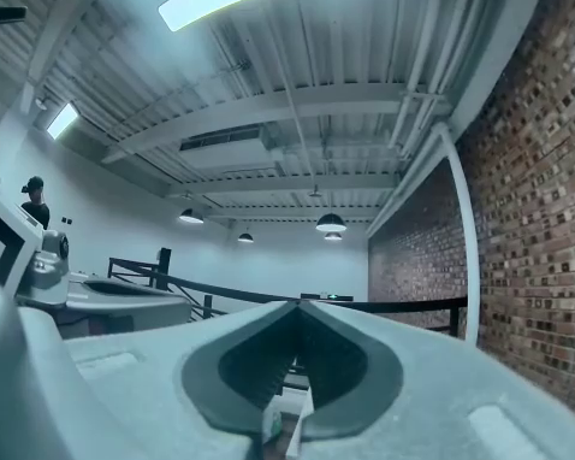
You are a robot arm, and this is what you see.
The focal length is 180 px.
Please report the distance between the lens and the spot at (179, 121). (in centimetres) 202 cm
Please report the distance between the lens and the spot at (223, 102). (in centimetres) 183 cm
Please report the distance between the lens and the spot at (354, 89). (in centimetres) 141 cm
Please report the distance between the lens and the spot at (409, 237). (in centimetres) 263 cm
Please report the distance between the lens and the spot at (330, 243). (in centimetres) 589 cm
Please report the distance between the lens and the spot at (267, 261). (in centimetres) 618 cm
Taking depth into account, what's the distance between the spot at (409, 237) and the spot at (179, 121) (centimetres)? 387 cm
